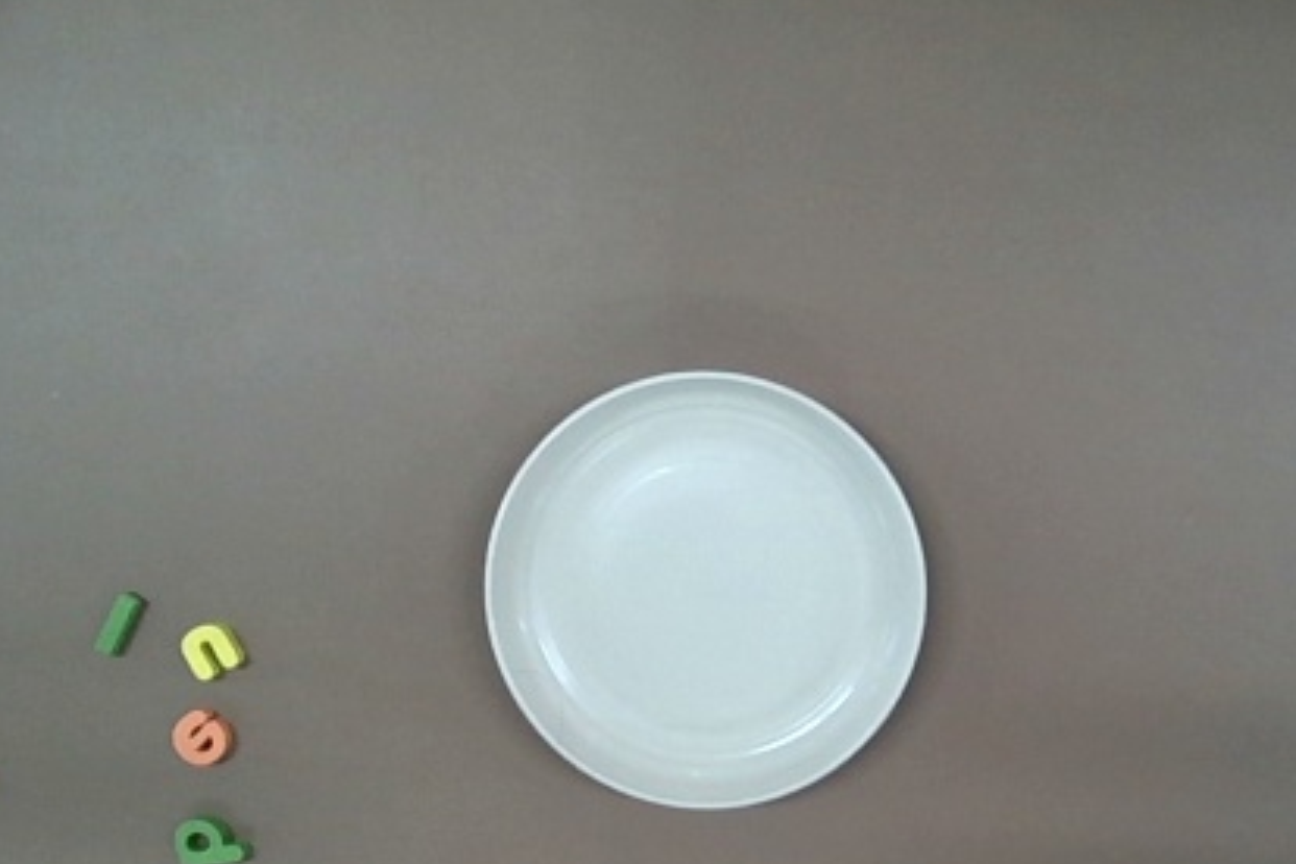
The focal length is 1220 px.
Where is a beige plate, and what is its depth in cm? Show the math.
Pixel: (709, 590)
Edge pixels: (483, 591), (928, 591)
Span in the image = 928 - 483 = 445 px
Physical span ≈ 20.0 cm
Distance from the camera = focal length * physical span / span in the image = 1220 * 20.0 / 445 = 54.8 cm
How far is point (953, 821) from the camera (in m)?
0.581
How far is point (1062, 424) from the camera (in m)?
0.552
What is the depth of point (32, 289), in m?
0.554
